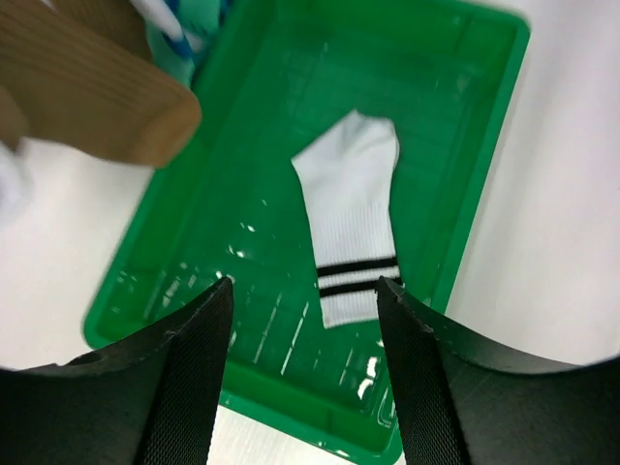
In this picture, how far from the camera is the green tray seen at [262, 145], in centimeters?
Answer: About 36.4 cm.
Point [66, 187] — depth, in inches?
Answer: About 14.5 in.
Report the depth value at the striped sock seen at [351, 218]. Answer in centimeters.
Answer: About 33.7 cm.
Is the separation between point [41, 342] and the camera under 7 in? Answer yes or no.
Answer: No.
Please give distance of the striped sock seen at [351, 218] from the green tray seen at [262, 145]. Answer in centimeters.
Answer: About 11.2 cm.
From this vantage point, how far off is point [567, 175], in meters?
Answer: About 0.344 m.
